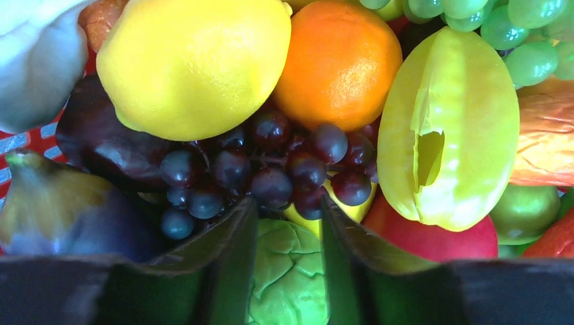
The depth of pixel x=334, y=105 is 6 in.
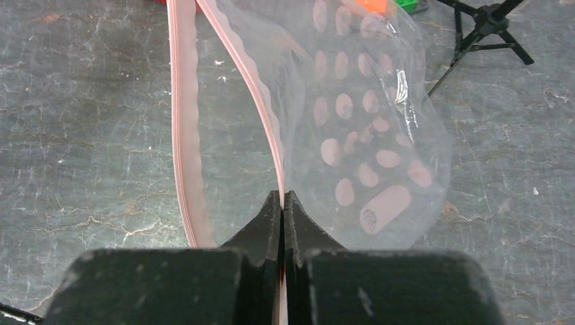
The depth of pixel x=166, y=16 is 16 in.
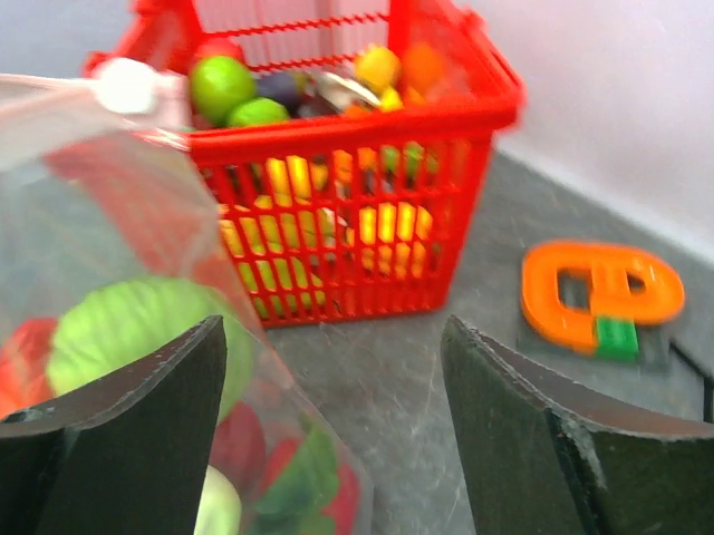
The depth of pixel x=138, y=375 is 4 in.
